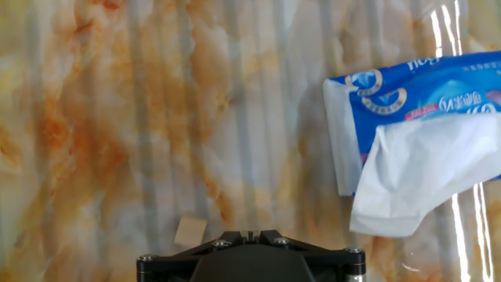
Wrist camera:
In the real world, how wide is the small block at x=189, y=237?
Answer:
2.0 cm.
